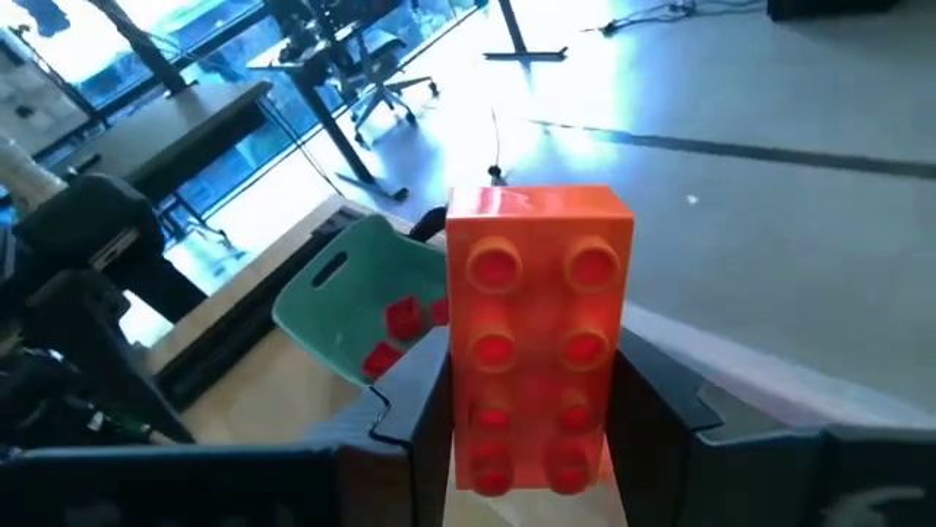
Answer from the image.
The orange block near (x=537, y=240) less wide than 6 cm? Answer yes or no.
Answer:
yes
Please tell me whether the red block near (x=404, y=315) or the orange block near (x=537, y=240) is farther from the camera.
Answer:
the red block
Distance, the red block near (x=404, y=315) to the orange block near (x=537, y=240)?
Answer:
37.9 cm
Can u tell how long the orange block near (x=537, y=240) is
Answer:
6.0 cm
